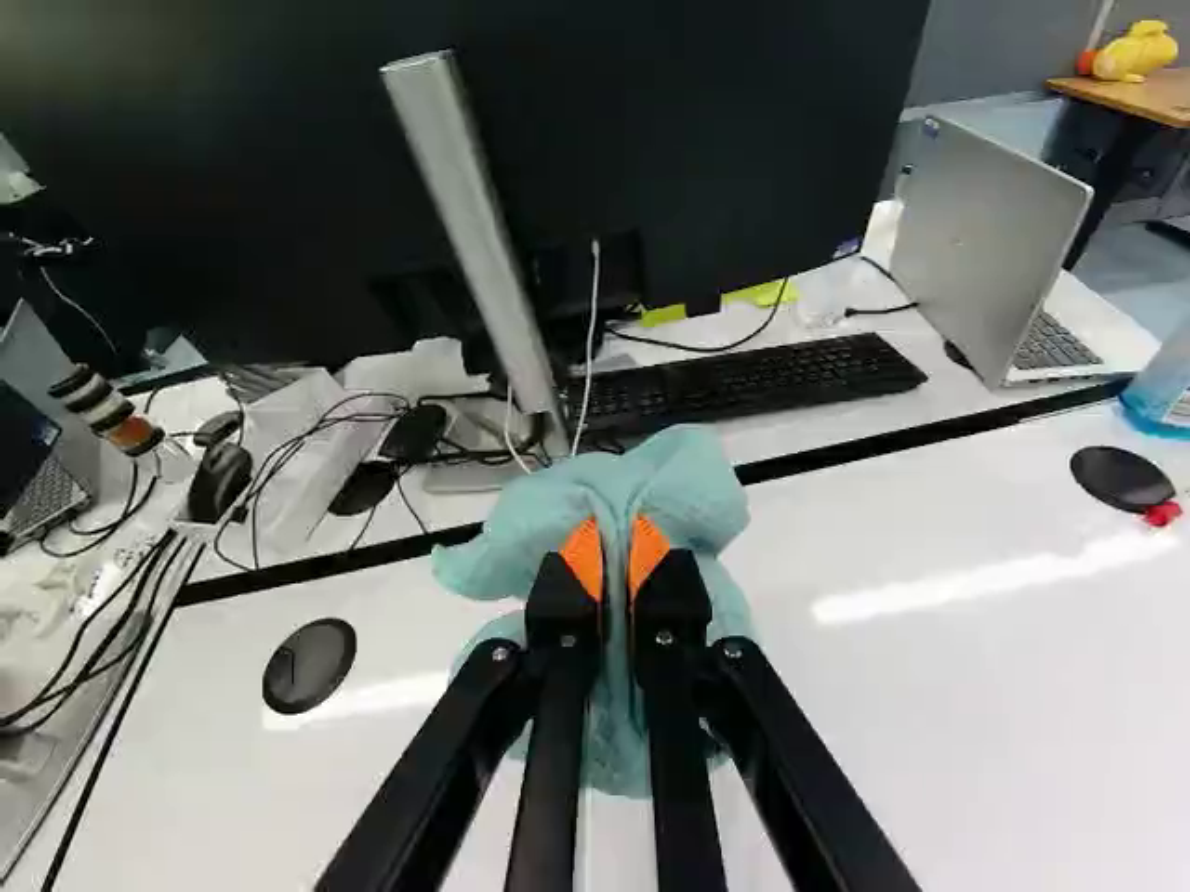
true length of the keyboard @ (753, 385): 15.7 in
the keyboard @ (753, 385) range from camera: 21.6 in
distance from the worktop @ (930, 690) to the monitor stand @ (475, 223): 19.1 in
